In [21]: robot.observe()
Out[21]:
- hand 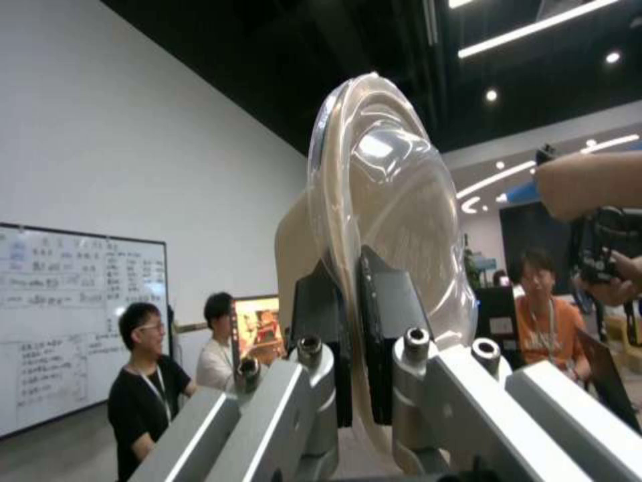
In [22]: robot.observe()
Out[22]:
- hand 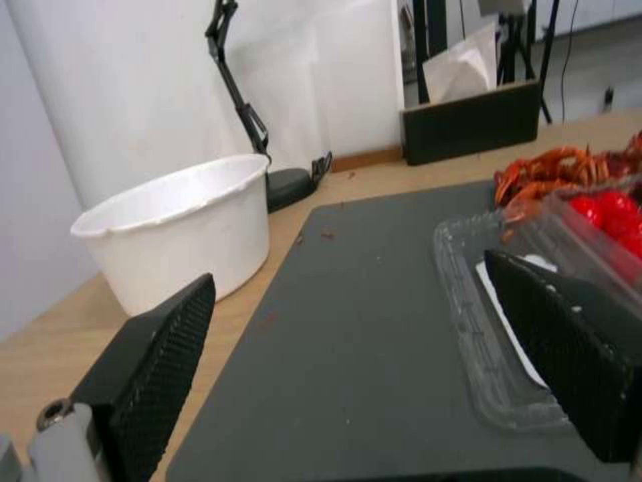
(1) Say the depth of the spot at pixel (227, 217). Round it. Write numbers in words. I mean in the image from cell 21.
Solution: Twelve feet
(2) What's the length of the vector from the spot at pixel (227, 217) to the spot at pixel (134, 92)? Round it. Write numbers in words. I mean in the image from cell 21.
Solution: Four feet
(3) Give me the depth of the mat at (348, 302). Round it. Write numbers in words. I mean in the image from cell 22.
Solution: One foot
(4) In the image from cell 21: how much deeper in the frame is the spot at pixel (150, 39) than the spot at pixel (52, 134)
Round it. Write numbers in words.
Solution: Three feet
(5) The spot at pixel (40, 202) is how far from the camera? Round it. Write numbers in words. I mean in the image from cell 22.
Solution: Three feet
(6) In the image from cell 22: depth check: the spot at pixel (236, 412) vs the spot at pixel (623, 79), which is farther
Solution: The spot at pixel (623, 79)
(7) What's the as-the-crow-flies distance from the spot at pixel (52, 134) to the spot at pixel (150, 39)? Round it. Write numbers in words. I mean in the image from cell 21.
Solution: Four feet
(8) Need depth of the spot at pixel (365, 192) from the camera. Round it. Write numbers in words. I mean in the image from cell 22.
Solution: Two feet
